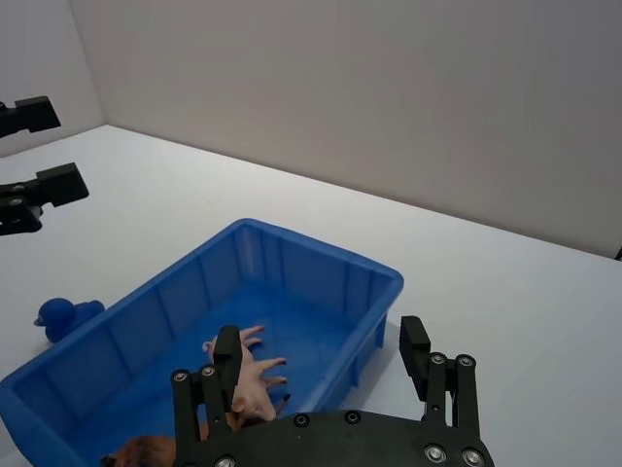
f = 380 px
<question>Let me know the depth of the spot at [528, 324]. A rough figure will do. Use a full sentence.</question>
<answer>The spot at [528, 324] appears at a camera distance of 36 cm.</answer>
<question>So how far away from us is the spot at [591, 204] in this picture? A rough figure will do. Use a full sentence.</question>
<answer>Looking through the camera, the spot at [591, 204] is about 43 cm away.</answer>
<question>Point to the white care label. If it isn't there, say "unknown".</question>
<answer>unknown</answer>
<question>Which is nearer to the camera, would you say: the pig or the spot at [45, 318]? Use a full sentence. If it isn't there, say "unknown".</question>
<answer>Comparing the pig and the spot at [45, 318], the smaller distance from the camera belongs to the pig.</answer>
